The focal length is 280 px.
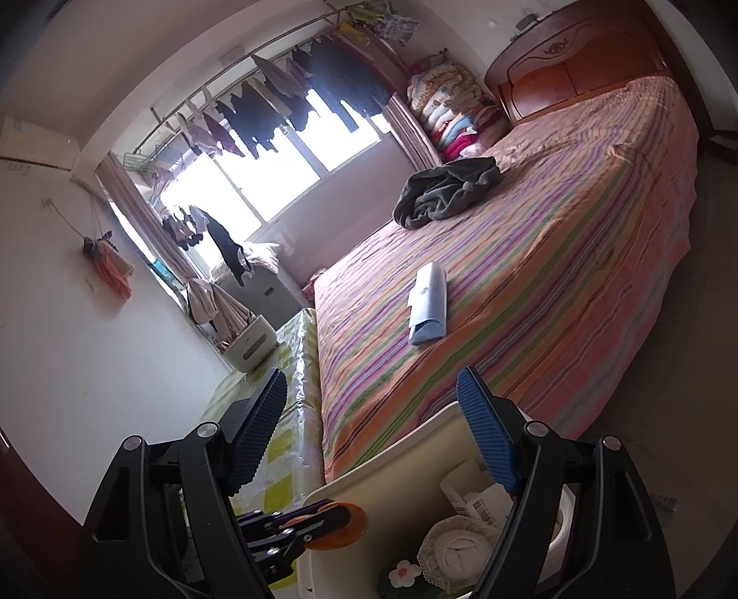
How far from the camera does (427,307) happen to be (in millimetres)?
350

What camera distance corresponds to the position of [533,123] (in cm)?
139.4

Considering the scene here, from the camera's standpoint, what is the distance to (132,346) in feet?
3.123

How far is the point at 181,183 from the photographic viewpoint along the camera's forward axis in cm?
229.3

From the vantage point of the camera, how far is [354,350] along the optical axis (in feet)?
1.564

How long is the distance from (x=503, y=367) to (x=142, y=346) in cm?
144.9

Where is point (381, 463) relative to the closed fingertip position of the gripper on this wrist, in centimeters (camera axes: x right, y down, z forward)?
(0.9, 11.5, 10.6)

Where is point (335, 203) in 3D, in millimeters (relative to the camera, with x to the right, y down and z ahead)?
(-358, -975, 2699)

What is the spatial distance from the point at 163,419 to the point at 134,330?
1.608 ft

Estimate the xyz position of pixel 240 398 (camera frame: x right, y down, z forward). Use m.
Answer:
(-0.387, 0.286, 0.742)

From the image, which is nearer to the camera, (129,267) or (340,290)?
(340,290)

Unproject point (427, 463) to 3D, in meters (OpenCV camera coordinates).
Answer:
(0.054, 0.155, 0.236)

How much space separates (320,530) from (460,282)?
367 mm

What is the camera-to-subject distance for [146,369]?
96.4cm

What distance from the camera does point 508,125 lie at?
1.919 meters

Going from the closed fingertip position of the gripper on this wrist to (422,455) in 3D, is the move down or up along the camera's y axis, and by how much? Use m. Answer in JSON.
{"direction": "down", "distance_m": 0.108}

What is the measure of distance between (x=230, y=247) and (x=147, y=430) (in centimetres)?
146.9

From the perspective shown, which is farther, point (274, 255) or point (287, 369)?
point (274, 255)

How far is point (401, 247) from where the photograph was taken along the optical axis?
84.3 cm

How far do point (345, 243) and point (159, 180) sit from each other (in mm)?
1869

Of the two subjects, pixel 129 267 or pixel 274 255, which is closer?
pixel 129 267

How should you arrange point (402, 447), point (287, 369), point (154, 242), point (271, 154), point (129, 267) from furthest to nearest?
point (271, 154) → point (154, 242) → point (129, 267) → point (287, 369) → point (402, 447)

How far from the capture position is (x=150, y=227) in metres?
1.502

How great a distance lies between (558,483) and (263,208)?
9.668 feet

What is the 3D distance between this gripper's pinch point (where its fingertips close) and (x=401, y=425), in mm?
206

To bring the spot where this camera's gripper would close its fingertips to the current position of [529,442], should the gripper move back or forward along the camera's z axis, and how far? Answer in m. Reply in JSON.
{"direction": "back", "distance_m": 0.064}

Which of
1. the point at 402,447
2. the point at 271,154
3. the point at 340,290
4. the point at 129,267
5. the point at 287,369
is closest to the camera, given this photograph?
the point at 402,447
